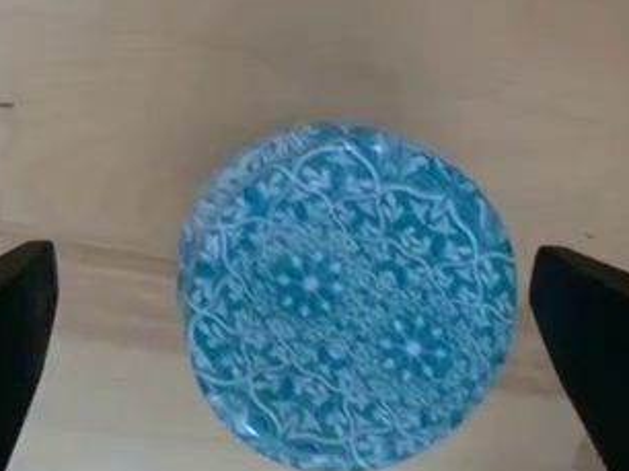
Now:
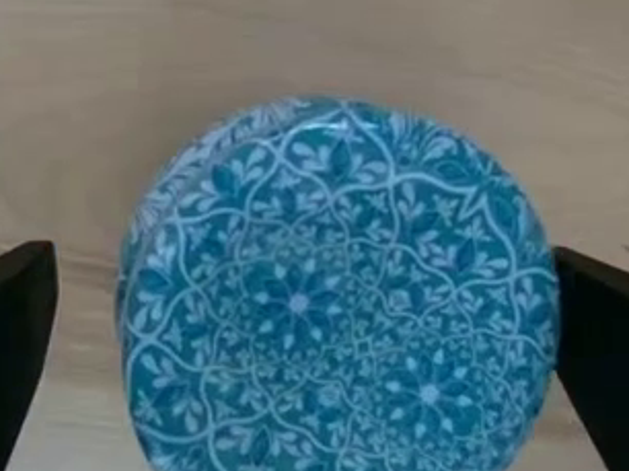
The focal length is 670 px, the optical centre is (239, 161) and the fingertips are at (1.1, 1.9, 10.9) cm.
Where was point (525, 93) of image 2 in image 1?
[497, 108]
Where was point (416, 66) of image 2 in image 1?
[406, 89]
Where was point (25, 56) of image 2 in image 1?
[89, 93]
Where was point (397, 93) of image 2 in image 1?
[392, 111]
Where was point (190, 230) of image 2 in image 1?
[229, 233]
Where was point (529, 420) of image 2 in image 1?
[493, 367]
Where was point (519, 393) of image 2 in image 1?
[483, 347]
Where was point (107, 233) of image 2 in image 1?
[156, 229]
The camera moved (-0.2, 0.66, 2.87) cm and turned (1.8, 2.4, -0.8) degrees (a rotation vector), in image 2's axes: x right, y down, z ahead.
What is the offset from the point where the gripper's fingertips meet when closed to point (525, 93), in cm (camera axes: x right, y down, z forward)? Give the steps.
Same point in image 1: (497, 108)
Lens distortion: small
Corrected for the turn = (497, 108) rotated by (-1.8, -2.4, 0.8) degrees = (465, 133)
Parallax in x = 465 - 525 = -60 px
Pixels from centre = 465 - 239 = 226 px
Depth = (focal length · move right - pixels from centre · move ahead) / parallax = (670 · (-0.2) - 226 · 2.87) / (-60) = (-134 - 648.62) / (-60) = -782.62 / (-60) = 13.0 cm
Right of the camera = (x - centre x) · depth / focal length = (525 - 239) · 13.0 / 670 = 5.5 cm
Down from the camera = (y - centre y) · depth / focal length = (93 - 161) · 13.0 / 670 = -1.3 cm
From the fingertips = (right, down, depth) - fingertips = (5.5, -1.3, 13.0) - (1.1, 1.9, 10.9) = (4.4, -3.2, 2.1) cm
Between the fingers? no
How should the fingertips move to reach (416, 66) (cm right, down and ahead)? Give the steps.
Same point in image 1: (406, 89)
Lens distortion: small
Corrected for the turn = (406, 89) rotated by (-1.8, -2.4, 0.8) degrees = (377, 113)
Parallax in y = 113 - 66 = 47 px
Pixels from centre = 113 - 161 = -48 px
Depth = (focal length · move down - pixels from centre · move ahead) / parallax = (670 · 0.66 - (-48) · 2.87) / 47 = (442.2 - (-137.76)) / 47 = 579.96 / 47 = 12.3 cm
Right of the camera = (x - centre x) · depth / focal length = (416 - 239) · 12.3 / 670 = 3.2 cm
Down from the camera = (y - centre y) · depth / focal length = (66 - 161) · 12.3 / 670 = -1.7 cm
From the fingertips = (right, down, depth) - fingertips = (3.2, -1.7, 12.3) - (1.1, 1.9, 10.9) = (2.1, -3.6, 1.4) cm
Between the fingers? no
